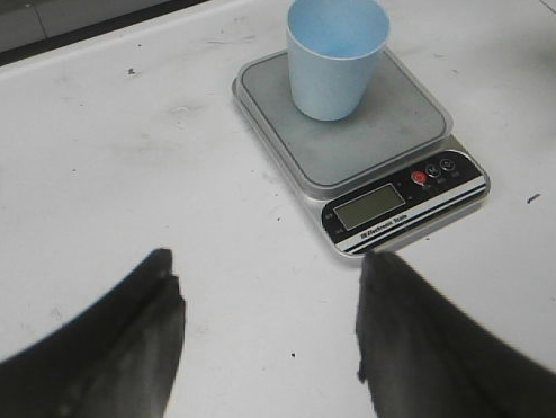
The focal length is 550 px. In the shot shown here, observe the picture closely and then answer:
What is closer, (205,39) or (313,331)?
(313,331)

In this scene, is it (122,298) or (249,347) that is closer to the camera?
(122,298)

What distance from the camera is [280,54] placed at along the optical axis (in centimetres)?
47.7

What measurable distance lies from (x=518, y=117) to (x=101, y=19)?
40.8cm

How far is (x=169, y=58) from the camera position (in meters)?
0.52

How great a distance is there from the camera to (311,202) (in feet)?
1.39

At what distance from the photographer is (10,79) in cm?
50.0

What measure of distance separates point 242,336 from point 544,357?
0.681 ft

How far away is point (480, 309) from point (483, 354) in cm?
35.0

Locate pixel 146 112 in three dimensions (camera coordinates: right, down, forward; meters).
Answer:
(-0.117, -0.086, 0.488)

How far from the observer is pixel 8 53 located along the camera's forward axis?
51.2 centimetres

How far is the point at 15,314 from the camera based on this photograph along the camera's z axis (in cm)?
39.1

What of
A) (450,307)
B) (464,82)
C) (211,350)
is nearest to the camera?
(450,307)

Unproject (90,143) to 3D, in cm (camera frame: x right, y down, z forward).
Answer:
(-15.9, -5.6, 46.8)

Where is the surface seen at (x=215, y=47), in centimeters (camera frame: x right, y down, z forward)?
(-6.2, -15.9, 53.4)

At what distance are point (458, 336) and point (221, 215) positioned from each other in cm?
35.8

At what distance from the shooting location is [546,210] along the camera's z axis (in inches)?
17.86

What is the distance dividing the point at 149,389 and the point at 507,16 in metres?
0.59

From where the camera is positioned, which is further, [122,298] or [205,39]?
[205,39]

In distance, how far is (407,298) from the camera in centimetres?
9.9

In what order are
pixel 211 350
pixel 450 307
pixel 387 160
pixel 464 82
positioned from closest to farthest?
pixel 450 307, pixel 211 350, pixel 387 160, pixel 464 82

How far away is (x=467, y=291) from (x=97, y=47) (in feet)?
1.30

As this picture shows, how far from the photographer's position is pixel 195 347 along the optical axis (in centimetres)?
38.5
